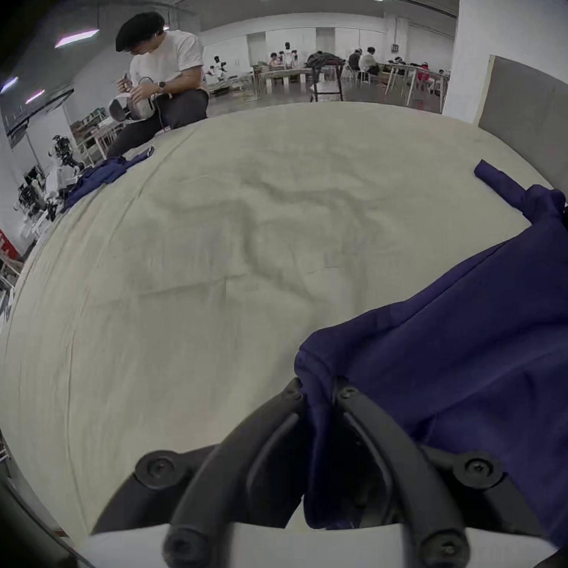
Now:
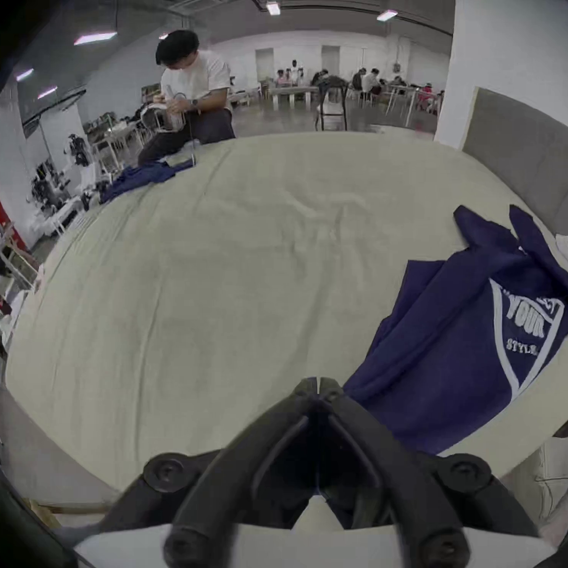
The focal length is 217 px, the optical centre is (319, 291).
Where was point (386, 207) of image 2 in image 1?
[395, 195]
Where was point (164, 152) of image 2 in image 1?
[133, 145]
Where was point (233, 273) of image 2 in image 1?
[135, 333]
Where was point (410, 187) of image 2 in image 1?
[428, 164]
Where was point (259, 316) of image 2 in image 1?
[163, 423]
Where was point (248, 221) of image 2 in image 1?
[171, 233]
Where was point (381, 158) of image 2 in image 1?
[382, 127]
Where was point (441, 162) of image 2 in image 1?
[459, 136]
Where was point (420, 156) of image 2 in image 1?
[432, 128]
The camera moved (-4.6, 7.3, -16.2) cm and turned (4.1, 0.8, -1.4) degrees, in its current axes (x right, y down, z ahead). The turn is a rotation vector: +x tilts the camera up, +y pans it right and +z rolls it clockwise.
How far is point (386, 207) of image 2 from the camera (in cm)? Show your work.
Same point in image 1: (395, 195)
Lens distortion: too large to triangulate
Depth ~ 41.2 cm
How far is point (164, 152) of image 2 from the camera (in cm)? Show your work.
Same point in image 1: (133, 145)
Lens distortion: too large to triangulate
Depth ~ 82.2 cm
